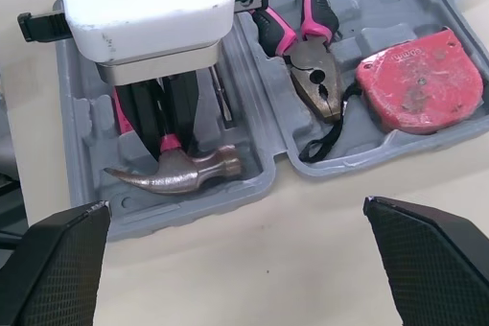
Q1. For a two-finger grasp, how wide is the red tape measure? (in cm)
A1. Probably around 6.0 cm.

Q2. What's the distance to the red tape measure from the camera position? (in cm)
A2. 21.1 cm.

